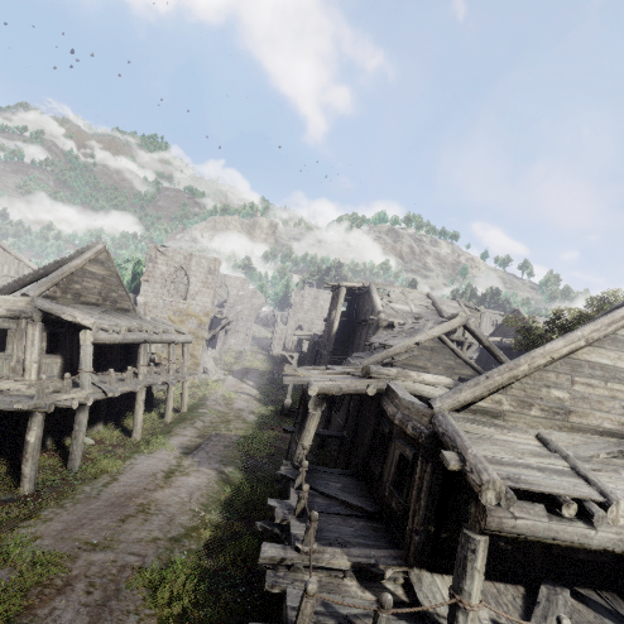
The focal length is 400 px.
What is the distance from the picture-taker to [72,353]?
17.9 m

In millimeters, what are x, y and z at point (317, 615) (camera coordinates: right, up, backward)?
(98, -4879, -6232)

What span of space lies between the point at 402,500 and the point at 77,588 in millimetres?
7115

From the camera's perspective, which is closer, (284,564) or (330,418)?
(284,564)

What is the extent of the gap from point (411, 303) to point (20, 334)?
22327 mm

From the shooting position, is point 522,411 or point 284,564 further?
point 522,411

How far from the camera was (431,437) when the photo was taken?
8086 mm

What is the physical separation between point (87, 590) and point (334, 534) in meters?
5.26

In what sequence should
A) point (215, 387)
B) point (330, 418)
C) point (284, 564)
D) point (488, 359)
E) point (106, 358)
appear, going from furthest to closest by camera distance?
1. point (488, 359)
2. point (215, 387)
3. point (330, 418)
4. point (106, 358)
5. point (284, 564)

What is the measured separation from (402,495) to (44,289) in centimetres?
1535

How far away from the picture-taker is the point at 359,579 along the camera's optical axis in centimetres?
745

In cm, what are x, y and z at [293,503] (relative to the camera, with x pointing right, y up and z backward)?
(-45, -485, -998)

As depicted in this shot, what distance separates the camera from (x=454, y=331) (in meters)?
25.8

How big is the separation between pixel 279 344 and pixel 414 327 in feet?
138

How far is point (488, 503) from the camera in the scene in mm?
5982

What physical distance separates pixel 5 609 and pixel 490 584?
9.23 meters

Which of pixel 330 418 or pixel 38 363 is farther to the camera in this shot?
pixel 330 418

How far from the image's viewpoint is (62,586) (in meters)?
8.40

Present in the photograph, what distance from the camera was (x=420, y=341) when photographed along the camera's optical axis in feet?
57.8

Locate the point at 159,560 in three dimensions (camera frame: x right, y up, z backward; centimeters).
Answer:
(-372, -613, -979)

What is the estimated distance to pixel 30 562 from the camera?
8977mm

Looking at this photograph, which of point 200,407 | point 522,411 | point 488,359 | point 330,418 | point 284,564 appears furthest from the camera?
point 488,359

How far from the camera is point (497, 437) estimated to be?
7908 mm
